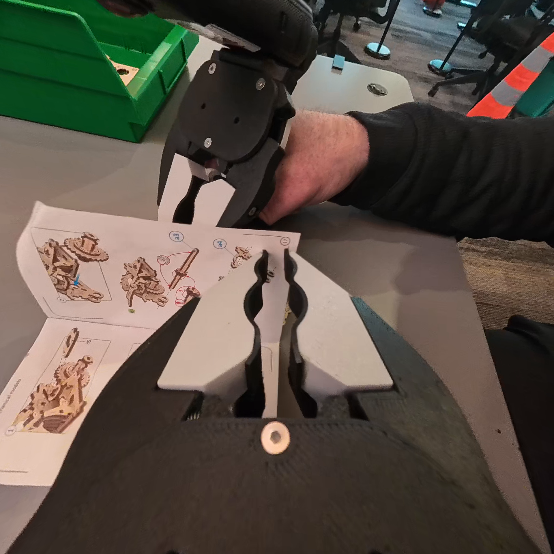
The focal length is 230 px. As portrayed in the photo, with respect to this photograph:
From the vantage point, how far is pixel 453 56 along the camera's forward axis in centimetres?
235.2

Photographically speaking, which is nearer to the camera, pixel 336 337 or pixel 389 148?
pixel 336 337

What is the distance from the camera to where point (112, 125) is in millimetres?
237

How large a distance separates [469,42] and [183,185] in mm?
4171

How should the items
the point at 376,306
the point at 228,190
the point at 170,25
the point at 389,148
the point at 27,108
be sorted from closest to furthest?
1. the point at 228,190
2. the point at 389,148
3. the point at 376,306
4. the point at 27,108
5. the point at 170,25

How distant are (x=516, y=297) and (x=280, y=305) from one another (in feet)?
4.884

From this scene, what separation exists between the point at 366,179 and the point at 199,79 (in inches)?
5.15

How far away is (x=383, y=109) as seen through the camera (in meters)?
0.364

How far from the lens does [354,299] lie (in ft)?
0.309

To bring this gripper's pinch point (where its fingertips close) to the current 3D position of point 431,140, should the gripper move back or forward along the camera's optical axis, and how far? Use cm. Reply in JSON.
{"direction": "forward", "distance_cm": 2.6}

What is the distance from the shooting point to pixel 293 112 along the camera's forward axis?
0.408ft

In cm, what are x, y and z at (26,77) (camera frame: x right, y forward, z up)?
(-21.9, 20.3, 17.5)

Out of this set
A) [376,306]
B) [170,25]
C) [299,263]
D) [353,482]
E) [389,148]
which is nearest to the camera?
[353,482]

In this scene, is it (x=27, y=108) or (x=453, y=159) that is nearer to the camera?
(x=453, y=159)

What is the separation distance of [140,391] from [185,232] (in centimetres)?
9.2

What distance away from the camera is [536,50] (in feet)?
3.048

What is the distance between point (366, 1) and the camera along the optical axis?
49.91 inches

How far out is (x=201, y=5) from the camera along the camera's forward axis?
0.277ft

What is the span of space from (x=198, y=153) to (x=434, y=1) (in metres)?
4.857

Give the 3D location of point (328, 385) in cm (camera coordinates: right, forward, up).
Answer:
(1.4, 6.5, -3.0)

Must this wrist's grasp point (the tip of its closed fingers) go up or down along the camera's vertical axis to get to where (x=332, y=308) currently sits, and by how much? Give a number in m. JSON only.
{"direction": "down", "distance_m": 0.028}

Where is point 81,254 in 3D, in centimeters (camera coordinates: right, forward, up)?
(-11.4, 13.5, 1.3)

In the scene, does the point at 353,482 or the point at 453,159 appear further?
the point at 453,159

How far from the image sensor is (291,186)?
0.509 feet

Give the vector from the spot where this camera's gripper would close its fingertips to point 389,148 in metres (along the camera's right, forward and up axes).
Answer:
(0.082, 0.018, 0.079)

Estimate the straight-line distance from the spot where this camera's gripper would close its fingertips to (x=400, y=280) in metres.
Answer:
0.141

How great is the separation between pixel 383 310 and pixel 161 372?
0.192m
